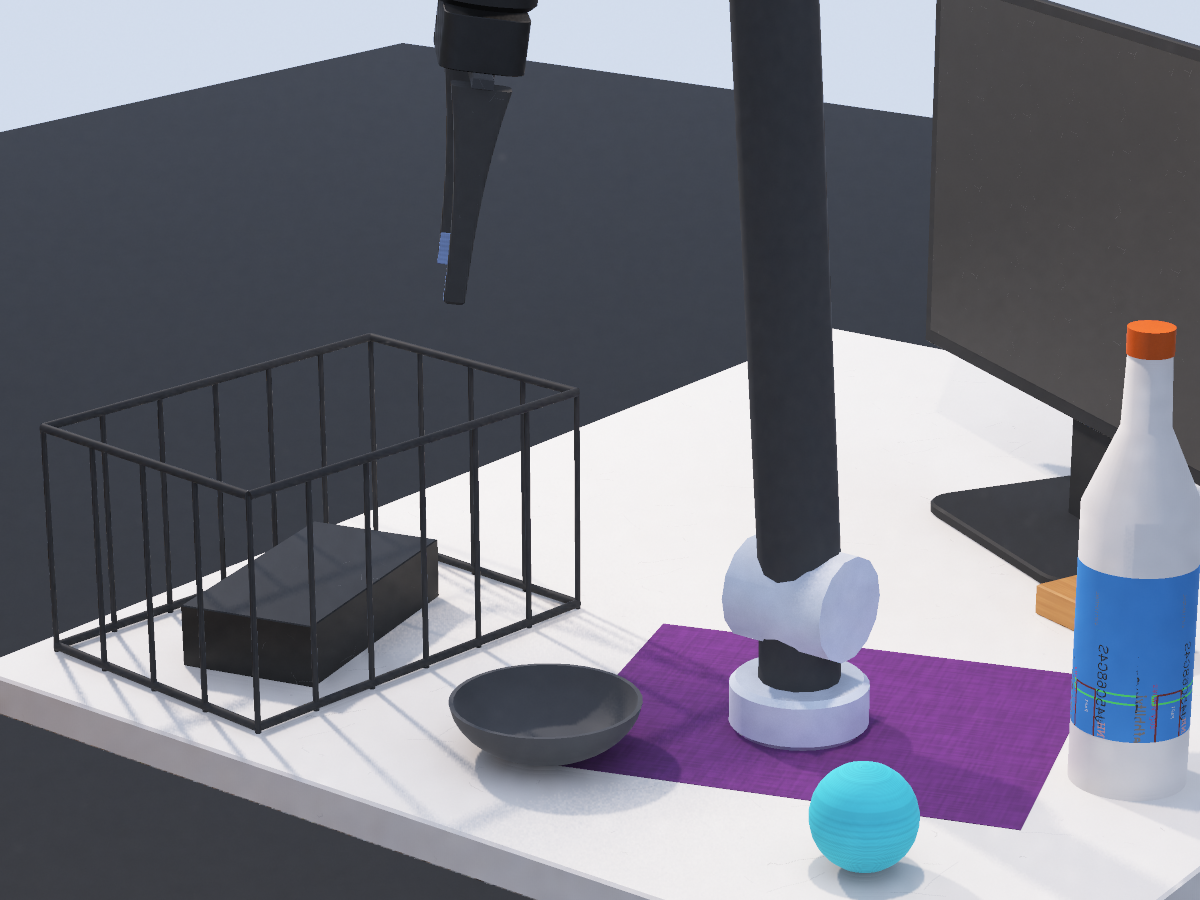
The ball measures 0.07m across.
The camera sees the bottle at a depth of 1.85m.
